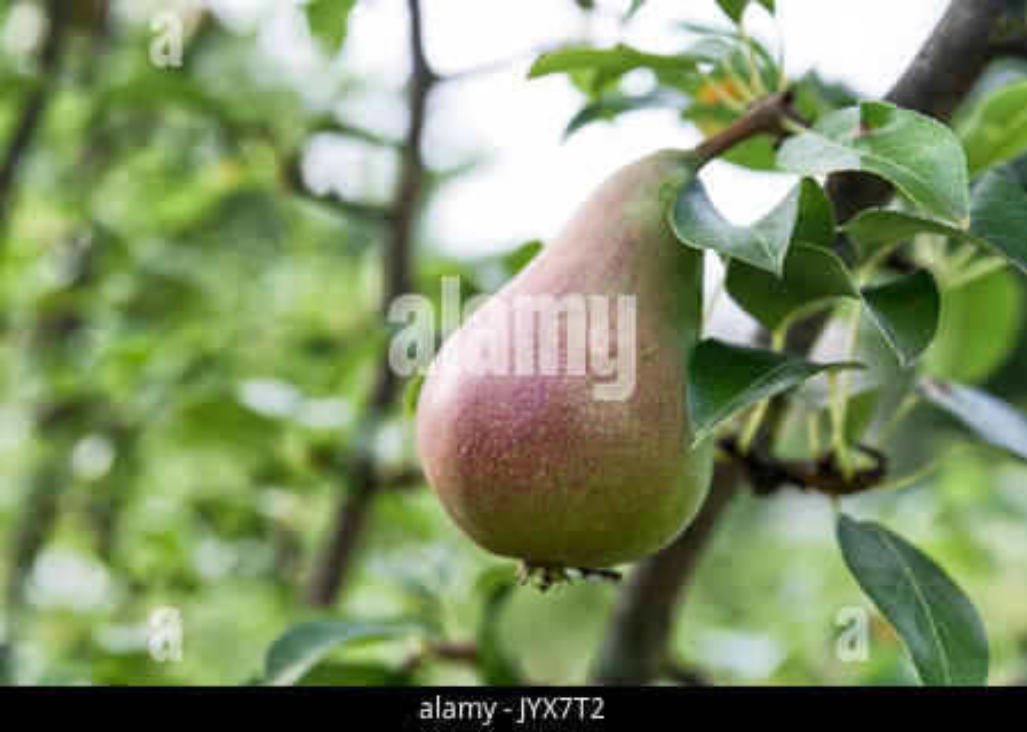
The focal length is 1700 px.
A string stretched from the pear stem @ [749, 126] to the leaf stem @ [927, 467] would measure 11.6 cm.
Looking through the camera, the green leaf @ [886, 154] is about 36.1 cm away.
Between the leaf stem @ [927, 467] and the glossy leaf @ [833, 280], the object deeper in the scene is the leaf stem.
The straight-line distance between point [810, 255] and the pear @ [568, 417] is 6.5 cm.
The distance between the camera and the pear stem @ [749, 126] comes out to 41.4 cm.
